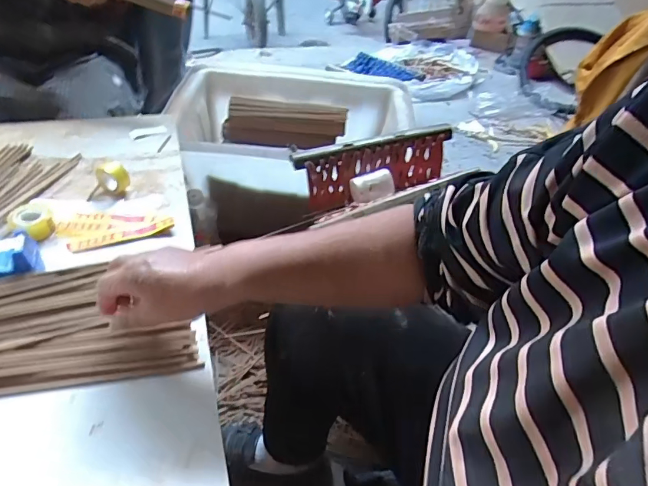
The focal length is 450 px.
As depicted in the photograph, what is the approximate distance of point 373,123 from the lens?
127.5cm

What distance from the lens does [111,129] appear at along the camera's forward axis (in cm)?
68.6

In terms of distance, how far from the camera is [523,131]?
1722 mm

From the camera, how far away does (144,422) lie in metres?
0.362

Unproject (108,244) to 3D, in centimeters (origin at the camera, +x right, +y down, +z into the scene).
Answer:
(-25.3, 0.1, 50.2)

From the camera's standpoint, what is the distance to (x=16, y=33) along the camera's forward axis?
87.0 centimetres

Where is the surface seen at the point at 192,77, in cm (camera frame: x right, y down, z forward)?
(-34.3, -42.9, 114.6)

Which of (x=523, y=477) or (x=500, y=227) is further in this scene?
(x=500, y=227)

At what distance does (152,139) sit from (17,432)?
1.523ft

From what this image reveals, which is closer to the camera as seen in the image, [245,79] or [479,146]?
[245,79]

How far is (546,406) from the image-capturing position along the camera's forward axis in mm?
213

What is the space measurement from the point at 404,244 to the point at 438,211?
39mm

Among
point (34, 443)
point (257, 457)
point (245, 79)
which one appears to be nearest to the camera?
point (34, 443)

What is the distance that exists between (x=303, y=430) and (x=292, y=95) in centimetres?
84.6

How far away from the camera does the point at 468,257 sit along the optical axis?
336mm

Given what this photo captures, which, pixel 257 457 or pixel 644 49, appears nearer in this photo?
pixel 257 457

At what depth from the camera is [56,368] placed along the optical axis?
374 mm

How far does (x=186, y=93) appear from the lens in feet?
3.708

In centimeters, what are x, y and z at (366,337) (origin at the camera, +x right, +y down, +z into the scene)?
(4.2, 9.7, 47.2)

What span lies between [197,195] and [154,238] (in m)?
0.480

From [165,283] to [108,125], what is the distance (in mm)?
469

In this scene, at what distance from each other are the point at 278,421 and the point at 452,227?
403 mm

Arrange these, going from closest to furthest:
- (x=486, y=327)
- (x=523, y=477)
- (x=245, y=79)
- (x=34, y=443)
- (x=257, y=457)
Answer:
(x=523, y=477), (x=486, y=327), (x=34, y=443), (x=257, y=457), (x=245, y=79)
